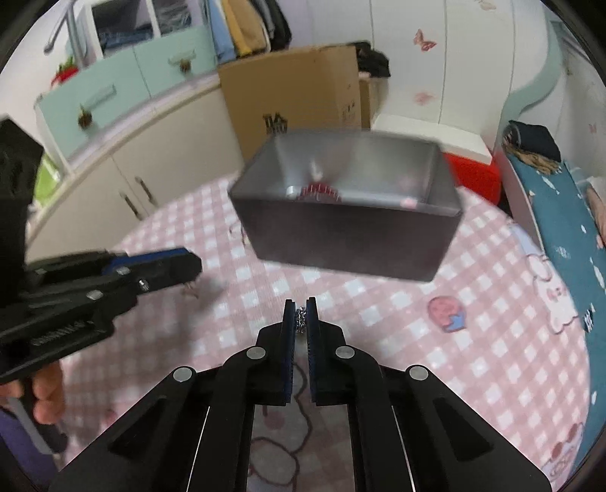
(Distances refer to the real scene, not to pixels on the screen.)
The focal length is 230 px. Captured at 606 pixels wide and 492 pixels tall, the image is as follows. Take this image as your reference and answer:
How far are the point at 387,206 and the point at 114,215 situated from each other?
0.74m

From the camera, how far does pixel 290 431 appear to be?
0.11 meters

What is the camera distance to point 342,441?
0.10 meters

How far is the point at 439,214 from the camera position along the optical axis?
105 mm

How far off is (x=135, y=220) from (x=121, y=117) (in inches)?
14.45

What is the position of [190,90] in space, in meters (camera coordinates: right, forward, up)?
(-0.439, 0.707, 0.653)

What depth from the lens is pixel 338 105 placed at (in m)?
0.64

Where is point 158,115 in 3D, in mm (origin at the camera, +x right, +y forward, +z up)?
(-453, 561, 439)

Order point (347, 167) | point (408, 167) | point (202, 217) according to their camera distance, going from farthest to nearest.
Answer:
1. point (202, 217)
2. point (347, 167)
3. point (408, 167)

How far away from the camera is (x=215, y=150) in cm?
83.8

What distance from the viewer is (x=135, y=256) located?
0.12 m

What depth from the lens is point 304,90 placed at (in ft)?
2.00

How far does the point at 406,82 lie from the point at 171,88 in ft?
3.84

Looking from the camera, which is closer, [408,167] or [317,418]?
[317,418]

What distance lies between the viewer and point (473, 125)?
920 millimetres

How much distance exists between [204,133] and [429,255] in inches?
34.98

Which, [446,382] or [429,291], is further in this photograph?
[429,291]
